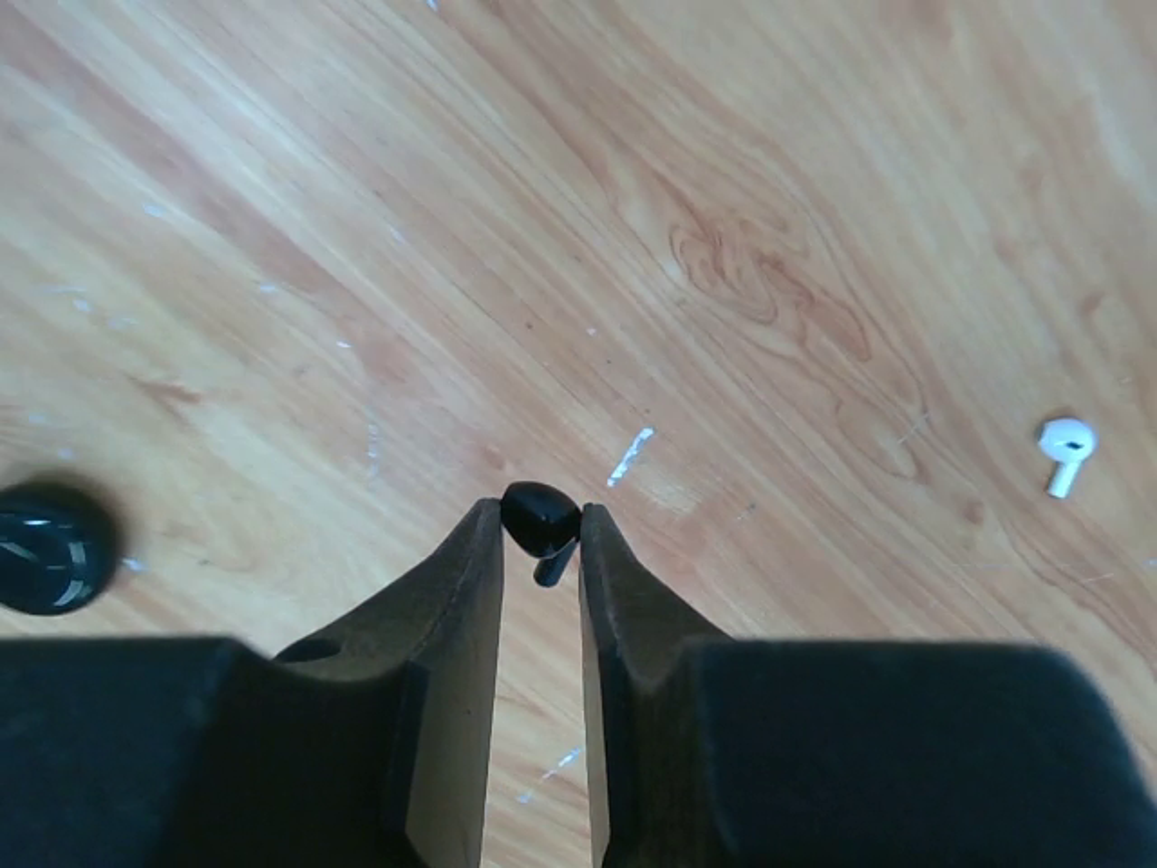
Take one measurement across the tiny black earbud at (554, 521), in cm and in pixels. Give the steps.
True size ≈ 1.4 cm
Edges: (518, 543), (578, 507)
Size in the image = sqrt((578 - 518)^2 + (543 - 507)^2) = 70 px
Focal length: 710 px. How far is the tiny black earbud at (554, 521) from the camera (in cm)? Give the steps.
Distance = focal length * true size / size in the image = 710 * 1.4 / 70 = 14.2 cm
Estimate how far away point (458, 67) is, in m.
0.203
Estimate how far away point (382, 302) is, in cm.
22.7
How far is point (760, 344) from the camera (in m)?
0.238
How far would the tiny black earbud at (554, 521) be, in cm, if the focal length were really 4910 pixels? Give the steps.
Distance = focal length * true size / size in the image = 4910 * 1.4 / 70 = 98.2 cm
